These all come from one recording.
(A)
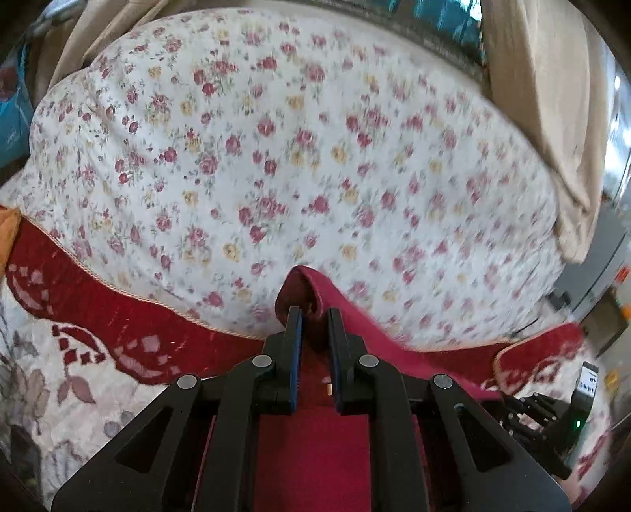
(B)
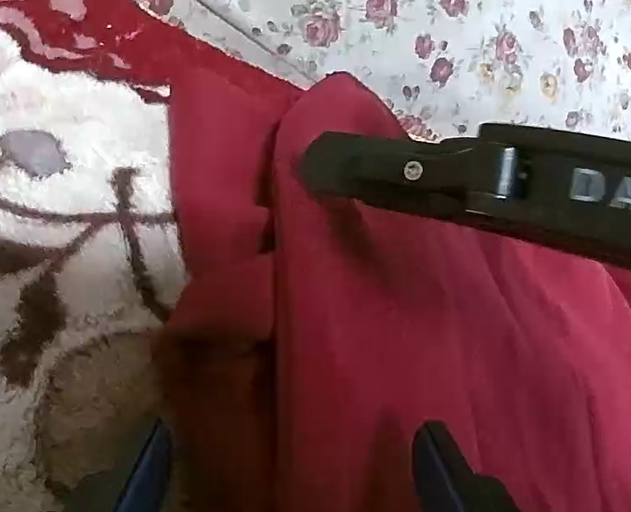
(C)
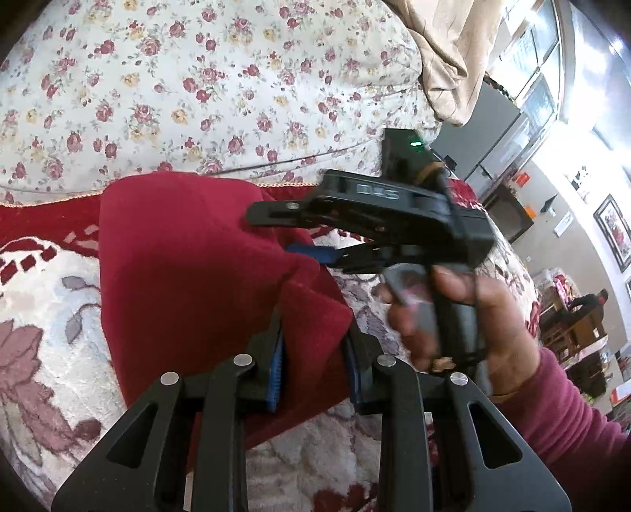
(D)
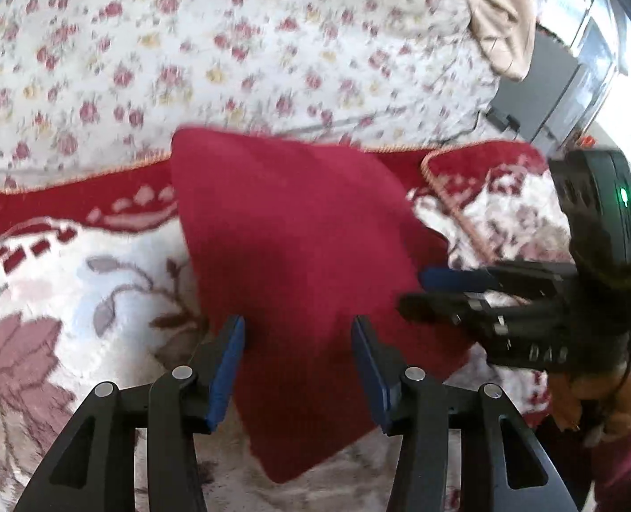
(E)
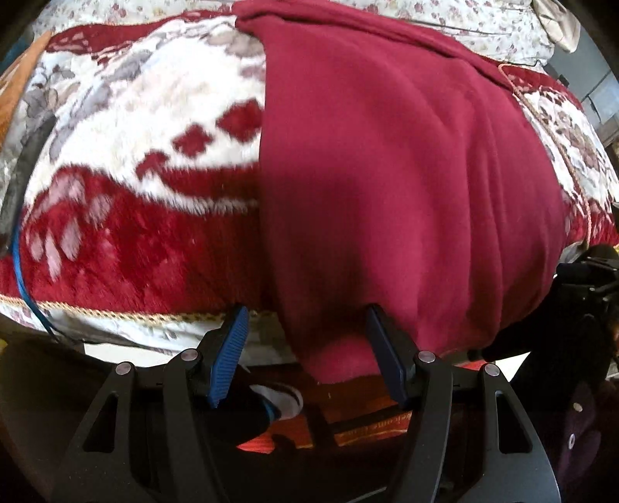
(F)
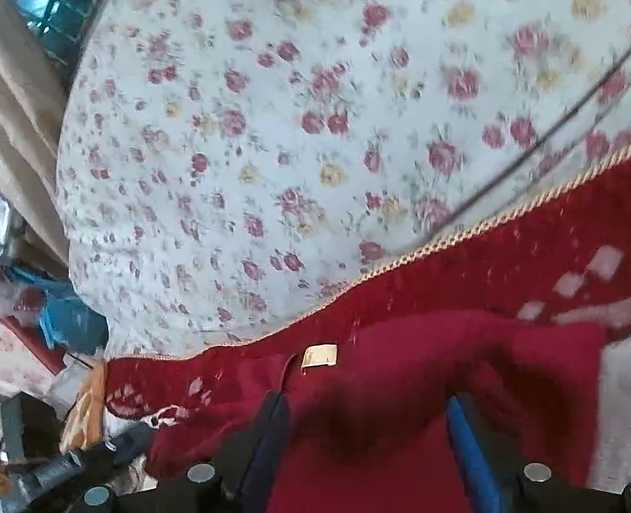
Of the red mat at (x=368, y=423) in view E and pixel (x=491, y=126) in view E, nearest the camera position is pixel (x=491, y=126) in view E.
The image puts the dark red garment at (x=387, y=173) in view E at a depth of 113 mm.
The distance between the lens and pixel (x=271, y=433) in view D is 119 mm.
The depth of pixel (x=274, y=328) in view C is 94 mm.
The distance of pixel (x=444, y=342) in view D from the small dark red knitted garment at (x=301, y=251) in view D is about 116 mm.
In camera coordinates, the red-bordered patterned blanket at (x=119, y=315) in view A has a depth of 282 mm.
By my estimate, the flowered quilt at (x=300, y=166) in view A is 327 mm from the camera.
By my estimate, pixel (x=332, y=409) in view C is 180 mm from the camera.
